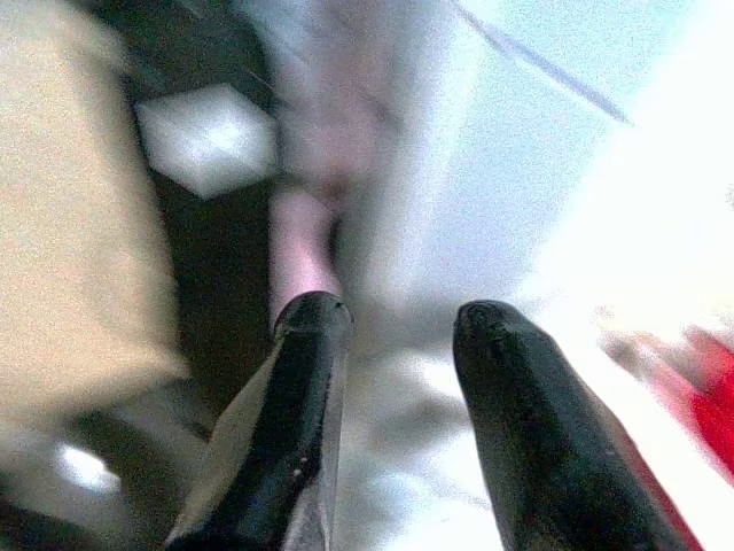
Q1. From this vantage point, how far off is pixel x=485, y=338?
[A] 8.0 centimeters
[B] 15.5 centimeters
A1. A

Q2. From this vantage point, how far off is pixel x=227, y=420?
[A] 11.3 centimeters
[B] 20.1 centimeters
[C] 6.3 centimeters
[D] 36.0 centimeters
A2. C

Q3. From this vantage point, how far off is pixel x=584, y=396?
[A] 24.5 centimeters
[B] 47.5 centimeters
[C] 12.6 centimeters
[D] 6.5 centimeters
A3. D

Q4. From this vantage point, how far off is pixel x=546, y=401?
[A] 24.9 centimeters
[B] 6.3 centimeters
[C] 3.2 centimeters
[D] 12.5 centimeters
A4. B

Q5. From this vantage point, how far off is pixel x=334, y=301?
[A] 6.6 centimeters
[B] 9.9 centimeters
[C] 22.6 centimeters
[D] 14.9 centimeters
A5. B

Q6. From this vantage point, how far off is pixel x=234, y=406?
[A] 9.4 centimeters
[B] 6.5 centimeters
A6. B

